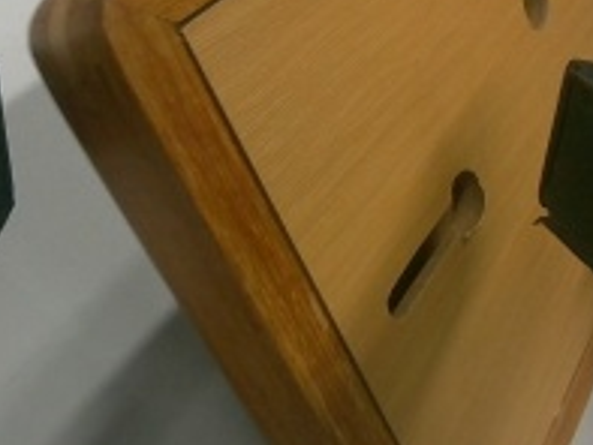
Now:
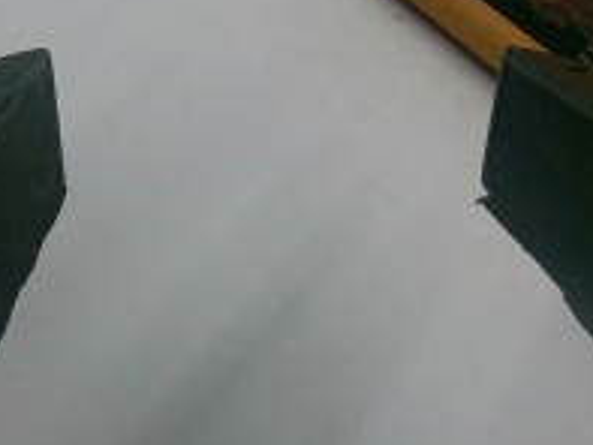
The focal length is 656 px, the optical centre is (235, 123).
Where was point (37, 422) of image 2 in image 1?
out of view
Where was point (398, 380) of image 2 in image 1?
out of view
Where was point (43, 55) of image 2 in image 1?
on the gripper
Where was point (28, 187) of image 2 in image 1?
on the gripper
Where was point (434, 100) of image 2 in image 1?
hidden
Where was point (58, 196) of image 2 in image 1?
on the gripper
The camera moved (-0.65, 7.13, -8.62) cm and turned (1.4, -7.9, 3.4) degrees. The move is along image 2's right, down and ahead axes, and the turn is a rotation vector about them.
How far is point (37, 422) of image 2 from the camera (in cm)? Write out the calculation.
In image 1: out of view, so can't triangulate
Depth by eye ≈ 14.8 cm
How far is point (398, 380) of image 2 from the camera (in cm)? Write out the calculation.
In image 1: out of view, so can't triangulate
Depth by eye ≈ 16.3 cm
